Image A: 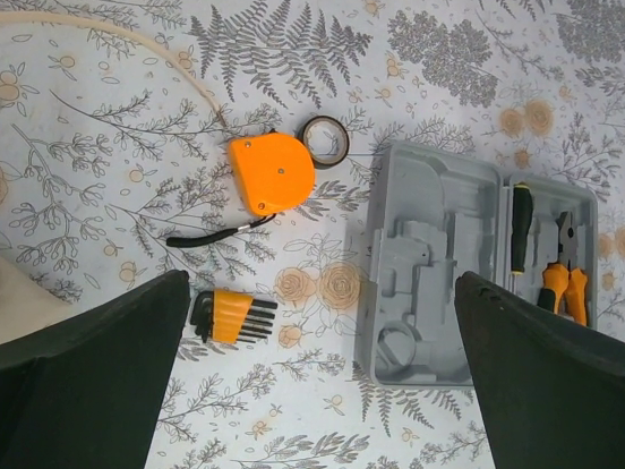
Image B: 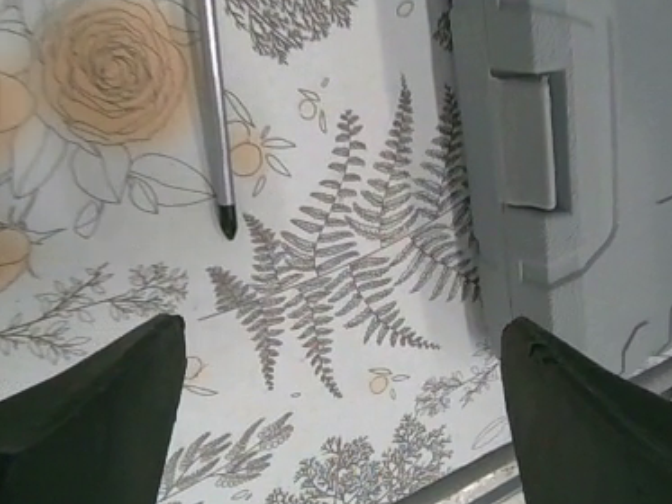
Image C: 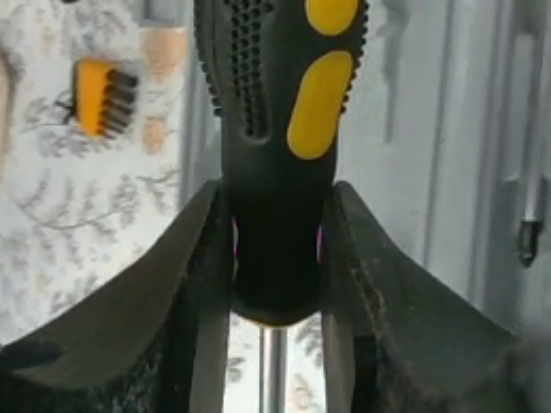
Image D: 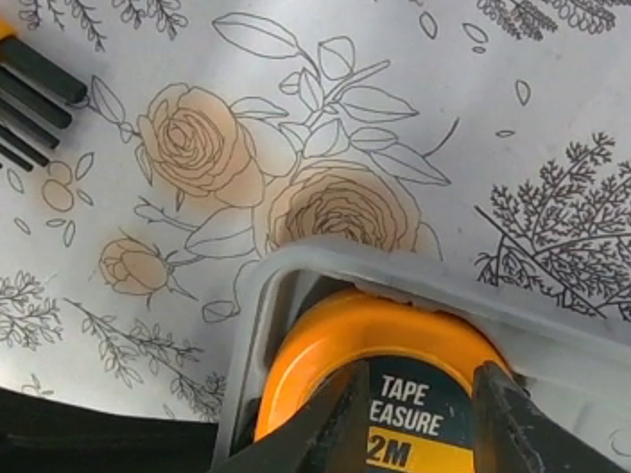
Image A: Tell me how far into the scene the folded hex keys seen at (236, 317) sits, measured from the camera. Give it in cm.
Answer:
Somewhere near 32.1 cm.
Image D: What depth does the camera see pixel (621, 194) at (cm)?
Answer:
15.0 cm or so.
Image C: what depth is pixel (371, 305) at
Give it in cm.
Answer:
I'd say 9.2 cm.
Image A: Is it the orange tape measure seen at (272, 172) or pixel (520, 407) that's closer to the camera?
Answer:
That's pixel (520, 407).
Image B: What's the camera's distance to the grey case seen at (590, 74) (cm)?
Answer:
19.7 cm from the camera.
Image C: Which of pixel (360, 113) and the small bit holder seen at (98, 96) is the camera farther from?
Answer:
The small bit holder seen at (98, 96) is deeper.
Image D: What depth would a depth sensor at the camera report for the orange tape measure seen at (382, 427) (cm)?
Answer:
Its depth is about 15.2 cm.
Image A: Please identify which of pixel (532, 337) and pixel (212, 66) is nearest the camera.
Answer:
Pixel (532, 337) is closer.
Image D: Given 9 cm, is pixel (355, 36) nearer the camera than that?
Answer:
no
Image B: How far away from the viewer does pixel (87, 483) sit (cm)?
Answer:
9.9 cm or so.
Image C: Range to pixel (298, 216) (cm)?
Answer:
I'd estimate 13.4 cm.
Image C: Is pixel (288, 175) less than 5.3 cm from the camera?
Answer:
no
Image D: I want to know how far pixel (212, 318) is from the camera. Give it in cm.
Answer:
Maybe 19.1 cm.
